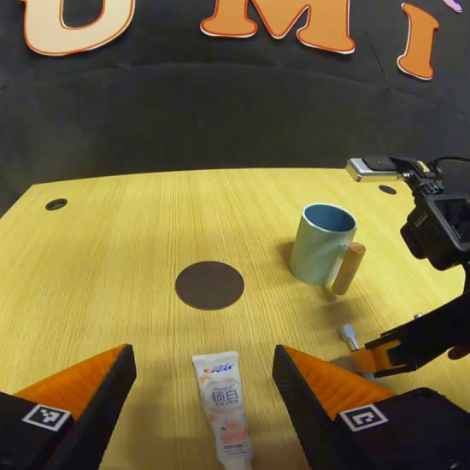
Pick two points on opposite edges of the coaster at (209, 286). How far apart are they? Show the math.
Real size ≈ 10.0 cm
Edge pixels: (174, 285), (244, 285)
Size in pixels = 244 - 174 = 70 px
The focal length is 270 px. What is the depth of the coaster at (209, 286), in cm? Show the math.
Depth = focal length × real size / size in pixels = 270 × 10.0 / 70 = 38.6 cm
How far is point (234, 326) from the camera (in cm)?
32.5
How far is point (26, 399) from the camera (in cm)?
6.8
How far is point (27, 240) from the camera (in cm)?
47.5
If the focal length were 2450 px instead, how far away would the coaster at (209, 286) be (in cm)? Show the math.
Depth = focal length × real size / size in pixels = 2450 × 10.0 / 70 = 350.0 cm
